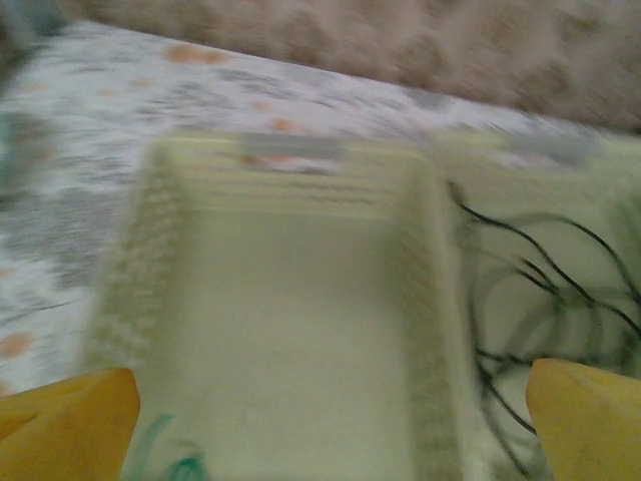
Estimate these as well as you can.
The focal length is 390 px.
point (393, 32) behind point (195, 135) (depth) = 14.2cm.
camera range to point (590, 334) = 31.6cm.
farthest of point (395, 288) and point (12, 150) = Point (12, 150).
